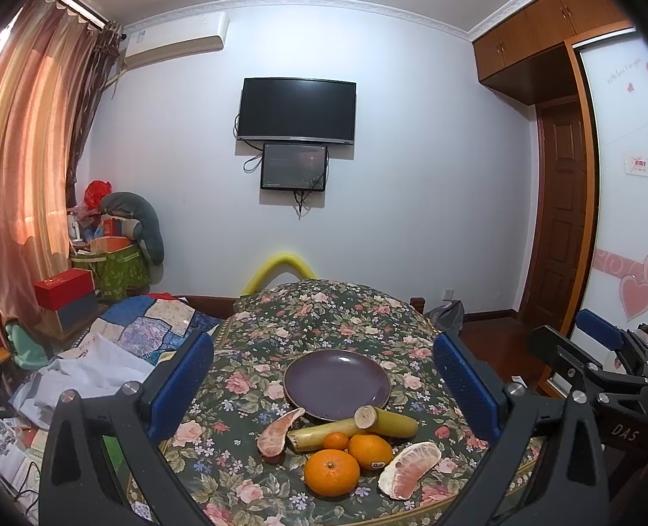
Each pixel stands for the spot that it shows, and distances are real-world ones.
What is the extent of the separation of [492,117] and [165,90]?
252.0 centimetres

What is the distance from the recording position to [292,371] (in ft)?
1.54

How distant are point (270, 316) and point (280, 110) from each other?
1.26m

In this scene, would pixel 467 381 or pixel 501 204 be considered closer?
pixel 467 381

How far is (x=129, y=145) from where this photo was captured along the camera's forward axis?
54.53 inches

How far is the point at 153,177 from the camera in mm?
1475

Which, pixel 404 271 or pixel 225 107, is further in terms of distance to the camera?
pixel 404 271

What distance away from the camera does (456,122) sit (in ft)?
5.18

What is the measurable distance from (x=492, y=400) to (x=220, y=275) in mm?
1797

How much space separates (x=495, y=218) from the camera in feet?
5.89

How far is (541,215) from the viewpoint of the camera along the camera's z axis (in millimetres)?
1658

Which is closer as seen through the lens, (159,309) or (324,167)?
(159,309)

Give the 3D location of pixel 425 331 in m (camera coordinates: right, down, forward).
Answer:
(0.317, 0.215, 0.765)

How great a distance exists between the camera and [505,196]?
175.9 centimetres

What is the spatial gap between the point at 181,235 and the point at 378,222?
1.34 metres

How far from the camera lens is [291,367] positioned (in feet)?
1.56

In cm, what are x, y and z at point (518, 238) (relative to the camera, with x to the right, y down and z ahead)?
(171.9, -21.0, 186.7)

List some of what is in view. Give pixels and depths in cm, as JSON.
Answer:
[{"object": "plain purple plate", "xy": [336, 383], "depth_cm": 46.2}, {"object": "dark green cloth", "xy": [323, 319], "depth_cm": 75.8}]
